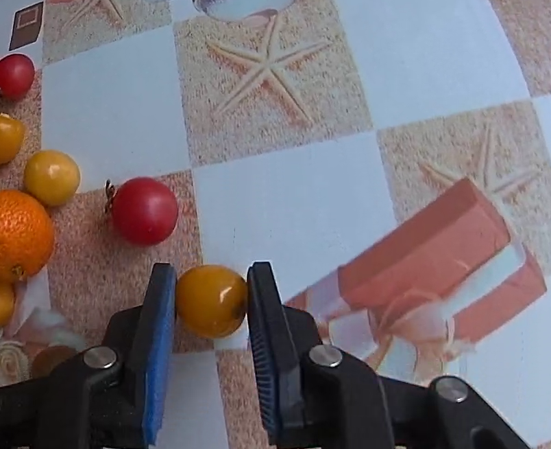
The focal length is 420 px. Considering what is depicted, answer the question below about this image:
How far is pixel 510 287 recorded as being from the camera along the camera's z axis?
0.128 metres

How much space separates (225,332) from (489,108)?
0.117 metres

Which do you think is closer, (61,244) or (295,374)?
(295,374)

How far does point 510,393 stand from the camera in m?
0.124

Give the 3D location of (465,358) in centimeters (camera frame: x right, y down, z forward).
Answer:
(6.5, 4.6, 12.7)

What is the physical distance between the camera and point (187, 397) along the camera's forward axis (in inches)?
5.39

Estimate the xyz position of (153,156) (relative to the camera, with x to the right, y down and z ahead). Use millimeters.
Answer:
(-44, -25, 148)

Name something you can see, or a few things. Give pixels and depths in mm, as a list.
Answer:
- small yellow tomato (211,301): 110 mm
- lone red tomato (144,209): 129 mm

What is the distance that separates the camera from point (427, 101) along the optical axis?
0.138 meters

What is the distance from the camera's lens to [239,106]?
14.6 centimetres

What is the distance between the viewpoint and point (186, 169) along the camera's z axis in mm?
146

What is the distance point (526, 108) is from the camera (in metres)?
0.133

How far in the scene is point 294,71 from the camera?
145mm

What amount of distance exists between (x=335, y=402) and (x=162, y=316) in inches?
1.66

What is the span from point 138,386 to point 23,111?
0.483 ft

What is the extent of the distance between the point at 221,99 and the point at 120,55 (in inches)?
1.97

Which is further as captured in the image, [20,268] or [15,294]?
[15,294]
